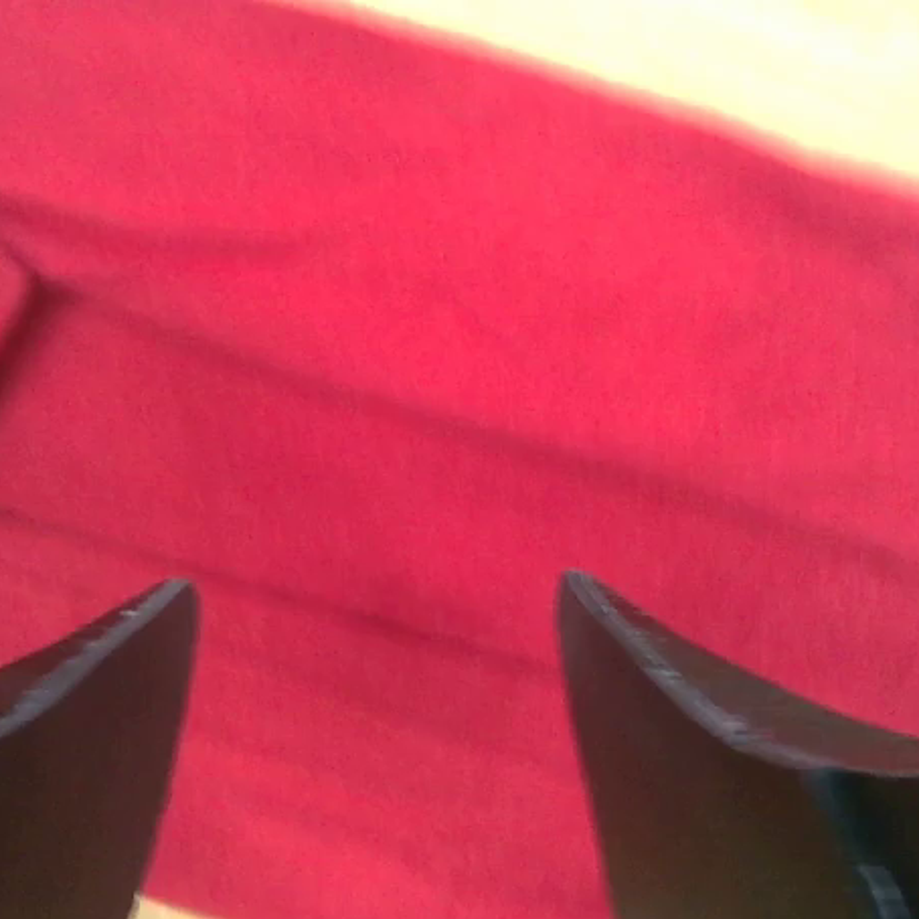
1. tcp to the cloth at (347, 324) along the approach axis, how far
4.3 inches
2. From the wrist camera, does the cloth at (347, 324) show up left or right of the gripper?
left
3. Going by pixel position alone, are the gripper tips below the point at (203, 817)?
no
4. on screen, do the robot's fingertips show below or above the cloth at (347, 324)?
below
